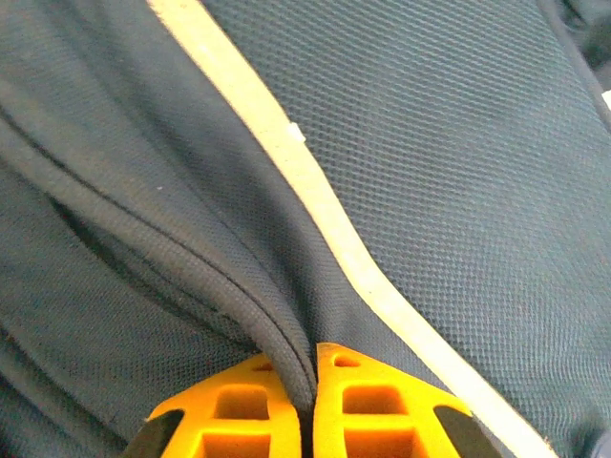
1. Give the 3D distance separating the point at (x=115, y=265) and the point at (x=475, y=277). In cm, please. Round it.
~11 centimeters
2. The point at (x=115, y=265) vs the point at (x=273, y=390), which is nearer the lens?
The point at (x=273, y=390)
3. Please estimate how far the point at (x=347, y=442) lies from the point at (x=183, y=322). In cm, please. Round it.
~6 centimeters
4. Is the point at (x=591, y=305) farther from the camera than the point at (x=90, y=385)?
Yes
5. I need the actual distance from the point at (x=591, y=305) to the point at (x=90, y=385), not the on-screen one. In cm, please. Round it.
~16 centimeters
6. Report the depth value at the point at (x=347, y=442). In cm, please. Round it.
~6 centimeters
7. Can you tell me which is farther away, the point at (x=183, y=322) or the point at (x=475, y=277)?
The point at (x=475, y=277)
